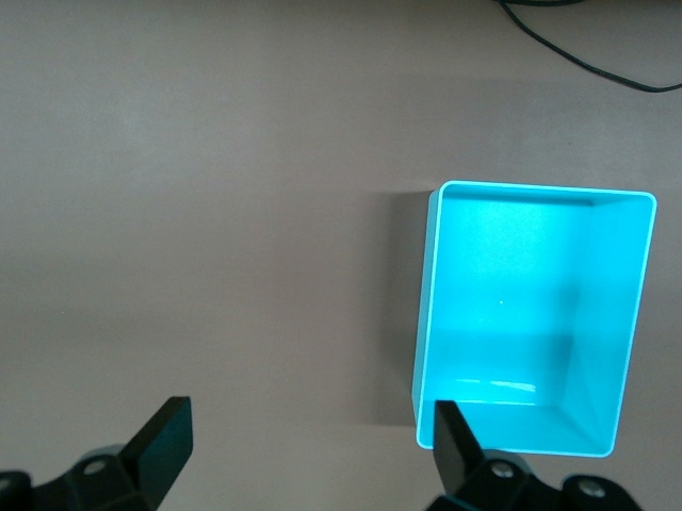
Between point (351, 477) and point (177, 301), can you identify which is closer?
point (177, 301)

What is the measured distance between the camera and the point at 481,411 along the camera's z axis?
573 millimetres

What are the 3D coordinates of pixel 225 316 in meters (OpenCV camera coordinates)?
(-0.164, 0.083, 0.571)

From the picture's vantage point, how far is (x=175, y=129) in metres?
0.532

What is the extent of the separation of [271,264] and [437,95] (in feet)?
1.017

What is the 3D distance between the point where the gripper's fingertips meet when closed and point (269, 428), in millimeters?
483

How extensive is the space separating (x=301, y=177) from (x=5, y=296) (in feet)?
1.452

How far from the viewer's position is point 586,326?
0.555 metres

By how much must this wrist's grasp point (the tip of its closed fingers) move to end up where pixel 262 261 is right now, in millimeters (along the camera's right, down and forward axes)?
(-99, -54, 395)

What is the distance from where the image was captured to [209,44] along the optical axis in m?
0.516

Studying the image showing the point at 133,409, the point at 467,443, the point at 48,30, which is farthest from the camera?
the point at 133,409

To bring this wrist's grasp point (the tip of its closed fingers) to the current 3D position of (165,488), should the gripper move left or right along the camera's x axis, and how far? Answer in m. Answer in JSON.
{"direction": "left", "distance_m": 0.045}

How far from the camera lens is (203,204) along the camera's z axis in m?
0.547

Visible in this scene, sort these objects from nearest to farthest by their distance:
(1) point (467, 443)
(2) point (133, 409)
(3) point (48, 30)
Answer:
(1) point (467, 443), (3) point (48, 30), (2) point (133, 409)

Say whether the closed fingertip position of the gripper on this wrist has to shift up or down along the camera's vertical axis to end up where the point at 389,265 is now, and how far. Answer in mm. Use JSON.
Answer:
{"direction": "up", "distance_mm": 48}

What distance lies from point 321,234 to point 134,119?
28.4 cm

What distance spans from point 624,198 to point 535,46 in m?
0.220

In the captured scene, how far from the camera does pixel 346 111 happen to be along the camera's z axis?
529 millimetres

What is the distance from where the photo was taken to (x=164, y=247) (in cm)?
55.6

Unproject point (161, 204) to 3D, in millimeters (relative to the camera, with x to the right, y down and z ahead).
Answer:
(-243, -70, 547)

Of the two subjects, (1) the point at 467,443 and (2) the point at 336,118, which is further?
(2) the point at 336,118

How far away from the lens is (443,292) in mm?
565

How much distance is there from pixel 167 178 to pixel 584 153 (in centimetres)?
54.9

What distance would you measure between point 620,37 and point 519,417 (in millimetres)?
509

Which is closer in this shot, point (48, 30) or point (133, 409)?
point (48, 30)

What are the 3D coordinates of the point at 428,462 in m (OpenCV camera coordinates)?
(0.126, 0.304, 0.605)

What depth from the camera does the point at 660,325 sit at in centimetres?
57.3
